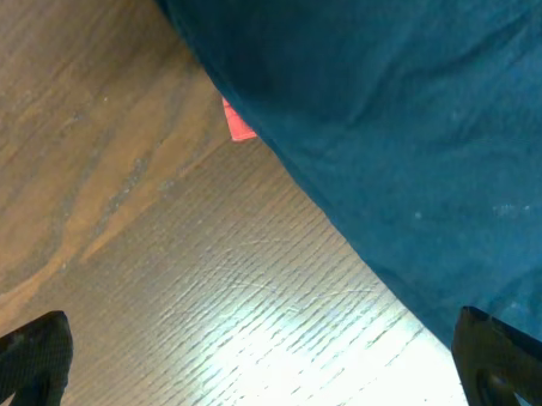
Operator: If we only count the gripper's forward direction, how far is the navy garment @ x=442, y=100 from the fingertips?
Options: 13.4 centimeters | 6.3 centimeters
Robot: 13.4 centimeters
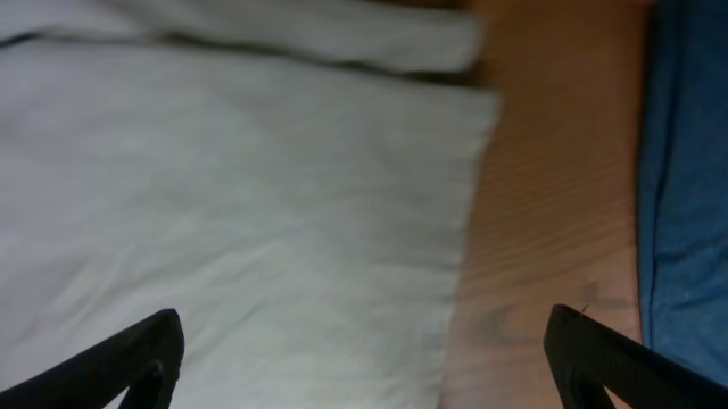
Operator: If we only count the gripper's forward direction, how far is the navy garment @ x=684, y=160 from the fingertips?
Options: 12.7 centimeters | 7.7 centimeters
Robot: 12.7 centimeters
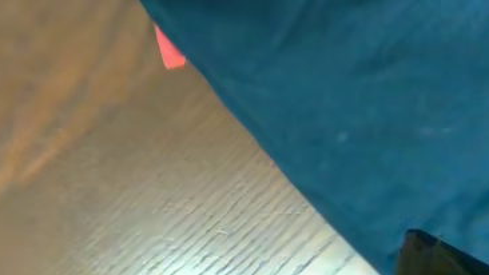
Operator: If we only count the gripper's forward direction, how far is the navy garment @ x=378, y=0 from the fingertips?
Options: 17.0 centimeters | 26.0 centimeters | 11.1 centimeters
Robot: 17.0 centimeters
